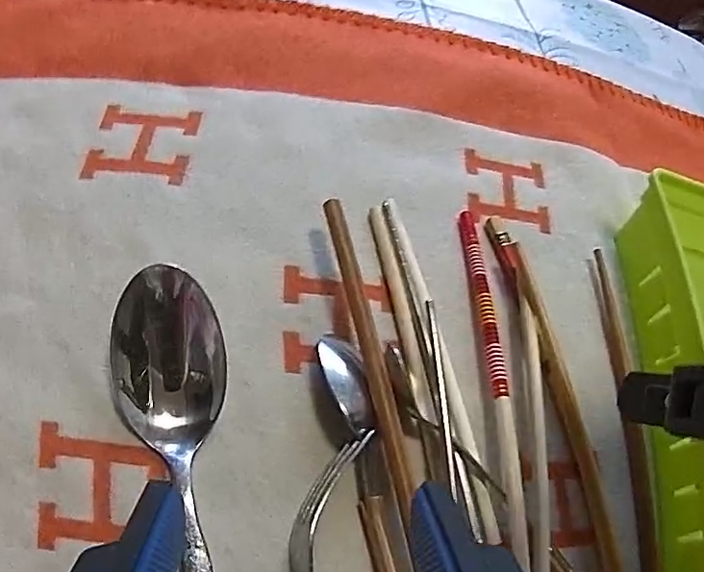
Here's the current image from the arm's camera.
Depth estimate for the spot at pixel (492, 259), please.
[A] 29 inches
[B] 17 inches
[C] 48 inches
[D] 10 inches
D
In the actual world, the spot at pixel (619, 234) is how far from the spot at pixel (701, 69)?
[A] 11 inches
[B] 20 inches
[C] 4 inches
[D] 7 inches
A
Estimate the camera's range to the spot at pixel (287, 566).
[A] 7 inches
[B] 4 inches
A
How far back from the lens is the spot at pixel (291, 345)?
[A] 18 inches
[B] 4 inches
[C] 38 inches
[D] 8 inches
D
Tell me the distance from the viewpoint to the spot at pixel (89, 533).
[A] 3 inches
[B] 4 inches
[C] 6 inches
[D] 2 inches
C
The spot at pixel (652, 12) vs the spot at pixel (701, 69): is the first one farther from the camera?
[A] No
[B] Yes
B
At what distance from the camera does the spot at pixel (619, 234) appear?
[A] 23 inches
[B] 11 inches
B
